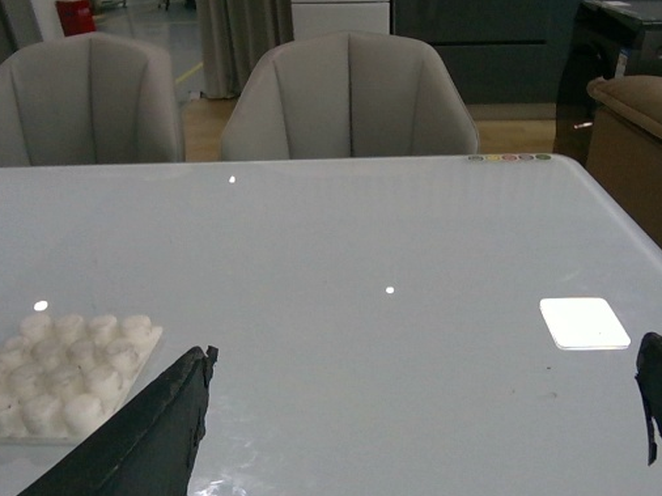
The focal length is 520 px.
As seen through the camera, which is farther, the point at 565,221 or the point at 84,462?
the point at 565,221

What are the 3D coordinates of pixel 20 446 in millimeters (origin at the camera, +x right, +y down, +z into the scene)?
(-235, 151, 409)

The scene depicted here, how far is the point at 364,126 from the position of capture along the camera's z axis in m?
0.989

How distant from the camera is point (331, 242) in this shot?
0.654 meters

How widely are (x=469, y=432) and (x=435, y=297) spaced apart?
0.171 meters

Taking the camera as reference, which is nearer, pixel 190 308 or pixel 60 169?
pixel 190 308

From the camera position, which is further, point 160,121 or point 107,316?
point 160,121

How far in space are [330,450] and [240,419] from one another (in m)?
0.079

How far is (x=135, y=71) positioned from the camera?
102.2cm

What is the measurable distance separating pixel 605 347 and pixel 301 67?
735 mm

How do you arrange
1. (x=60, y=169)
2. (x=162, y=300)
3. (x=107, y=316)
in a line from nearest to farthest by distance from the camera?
(x=107, y=316) → (x=162, y=300) → (x=60, y=169)

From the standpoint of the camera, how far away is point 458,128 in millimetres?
896

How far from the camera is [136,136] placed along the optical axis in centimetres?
103.6

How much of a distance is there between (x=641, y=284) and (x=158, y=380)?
58.3 cm

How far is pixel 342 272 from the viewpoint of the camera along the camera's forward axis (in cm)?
59.5

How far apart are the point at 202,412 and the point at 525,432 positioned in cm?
35.8

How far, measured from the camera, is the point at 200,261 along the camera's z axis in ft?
2.078

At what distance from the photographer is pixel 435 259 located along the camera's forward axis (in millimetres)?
609

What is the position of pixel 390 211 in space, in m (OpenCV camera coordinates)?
(0.083, -0.051, 0.719)

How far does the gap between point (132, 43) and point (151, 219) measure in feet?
1.637

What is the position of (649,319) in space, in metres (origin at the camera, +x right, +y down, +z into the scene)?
(0.313, 0.071, 0.494)

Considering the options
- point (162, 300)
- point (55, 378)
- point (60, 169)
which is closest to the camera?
point (55, 378)

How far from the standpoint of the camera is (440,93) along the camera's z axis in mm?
917
